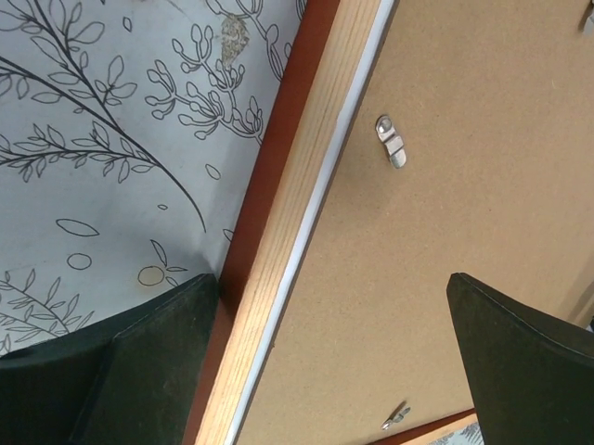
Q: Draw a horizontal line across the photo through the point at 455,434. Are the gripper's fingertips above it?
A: yes
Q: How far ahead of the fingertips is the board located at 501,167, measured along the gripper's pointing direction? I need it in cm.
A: 8.3
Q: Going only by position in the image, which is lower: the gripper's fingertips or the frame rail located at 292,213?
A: the gripper's fingertips
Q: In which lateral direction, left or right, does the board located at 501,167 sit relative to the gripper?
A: right
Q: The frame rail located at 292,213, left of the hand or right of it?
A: left
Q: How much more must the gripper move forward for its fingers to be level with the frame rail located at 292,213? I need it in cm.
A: 1.5
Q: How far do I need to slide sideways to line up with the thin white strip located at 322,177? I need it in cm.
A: 0.4 left
